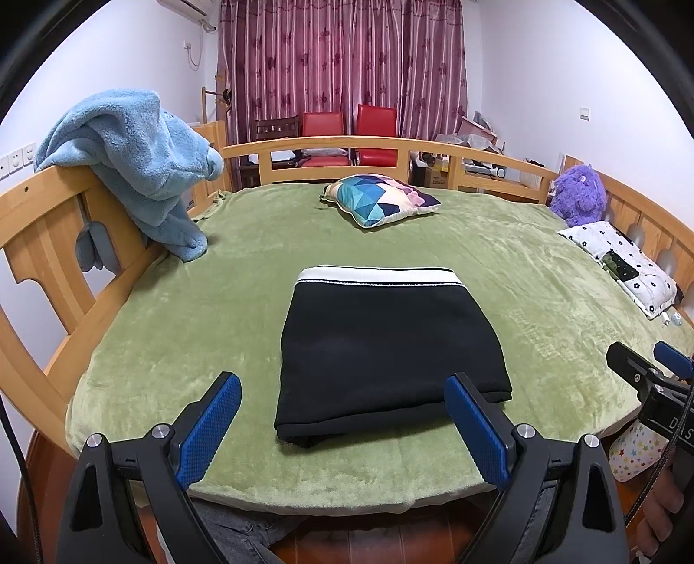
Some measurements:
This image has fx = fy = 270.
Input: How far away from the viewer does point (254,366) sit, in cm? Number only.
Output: 38.4
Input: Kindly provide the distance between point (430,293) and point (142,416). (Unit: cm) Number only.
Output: 49.7
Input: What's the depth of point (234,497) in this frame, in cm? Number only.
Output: 22.7
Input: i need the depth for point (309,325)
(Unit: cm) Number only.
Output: 39.2
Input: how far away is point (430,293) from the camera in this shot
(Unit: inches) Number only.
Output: 17.0
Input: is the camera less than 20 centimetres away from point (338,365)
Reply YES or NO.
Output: NO.
